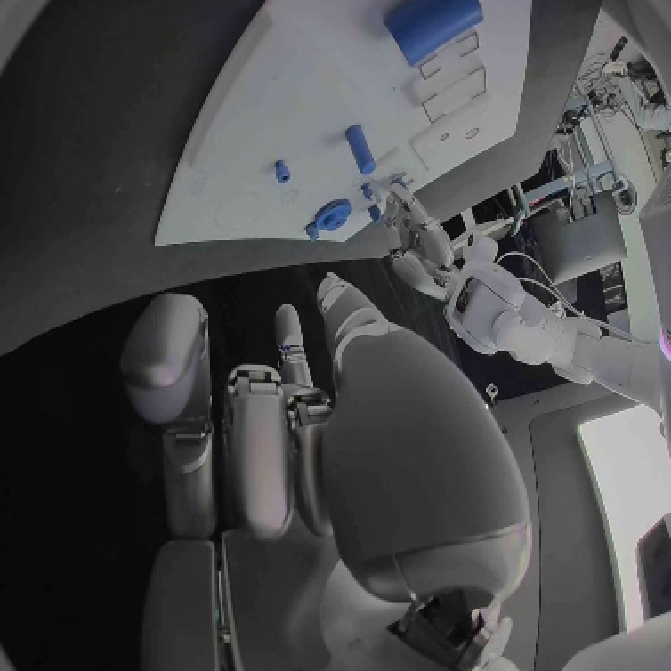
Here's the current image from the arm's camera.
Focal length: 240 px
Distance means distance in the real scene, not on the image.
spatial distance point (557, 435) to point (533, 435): 0.291 m
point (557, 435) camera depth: 1.773 m
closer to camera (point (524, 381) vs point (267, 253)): point (267, 253)
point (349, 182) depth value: 0.308 m
